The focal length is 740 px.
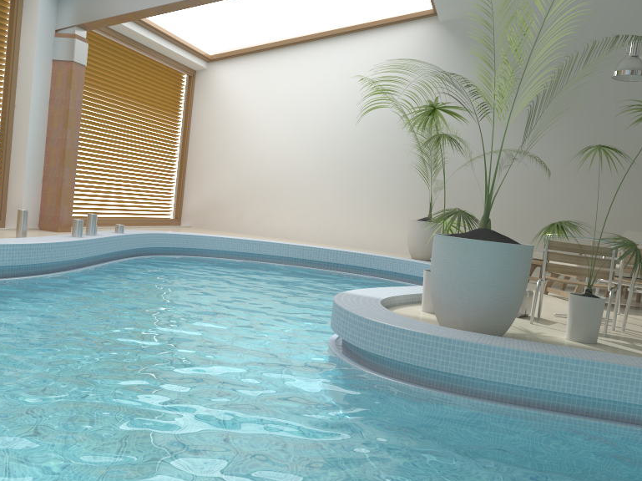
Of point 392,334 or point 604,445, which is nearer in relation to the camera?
point 604,445

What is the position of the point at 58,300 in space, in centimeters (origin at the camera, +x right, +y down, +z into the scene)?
(-213, 49, 595)

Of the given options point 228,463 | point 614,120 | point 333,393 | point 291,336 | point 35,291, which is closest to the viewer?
point 228,463

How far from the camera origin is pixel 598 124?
12.6 m

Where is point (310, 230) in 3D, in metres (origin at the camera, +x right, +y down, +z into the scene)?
(-0.19, -0.18, 13.83)

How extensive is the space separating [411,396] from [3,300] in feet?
11.0

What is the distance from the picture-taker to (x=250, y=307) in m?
6.73

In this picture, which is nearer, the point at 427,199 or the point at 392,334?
the point at 392,334

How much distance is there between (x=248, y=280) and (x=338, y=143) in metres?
5.43

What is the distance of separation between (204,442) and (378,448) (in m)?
0.76

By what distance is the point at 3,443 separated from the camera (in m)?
2.73

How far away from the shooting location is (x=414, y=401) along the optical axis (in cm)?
408

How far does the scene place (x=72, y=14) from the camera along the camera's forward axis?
936 centimetres

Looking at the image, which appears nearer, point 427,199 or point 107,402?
point 107,402

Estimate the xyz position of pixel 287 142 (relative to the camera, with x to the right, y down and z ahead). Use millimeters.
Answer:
(-628, -1835, 13896)

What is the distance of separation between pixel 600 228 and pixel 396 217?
11.3 ft

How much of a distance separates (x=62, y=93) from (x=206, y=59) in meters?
4.96

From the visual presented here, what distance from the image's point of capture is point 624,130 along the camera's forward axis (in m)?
12.5

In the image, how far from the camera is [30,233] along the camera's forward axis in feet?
29.2

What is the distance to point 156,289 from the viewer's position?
7.21 meters

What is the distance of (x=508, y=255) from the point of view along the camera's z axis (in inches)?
185

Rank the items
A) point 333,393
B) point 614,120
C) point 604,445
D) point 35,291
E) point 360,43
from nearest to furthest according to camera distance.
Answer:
point 604,445
point 333,393
point 35,291
point 614,120
point 360,43

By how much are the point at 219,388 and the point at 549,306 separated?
455 centimetres
